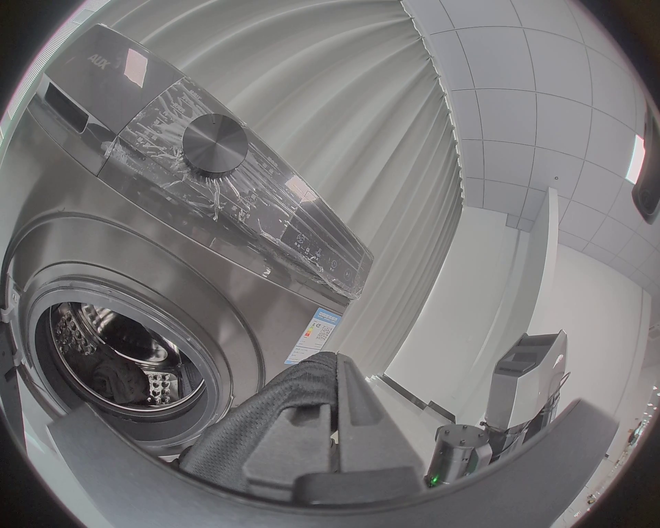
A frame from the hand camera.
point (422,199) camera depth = 1246 millimetres
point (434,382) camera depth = 1731 millimetres
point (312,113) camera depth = 557 millimetres
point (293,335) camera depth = 251 millimetres
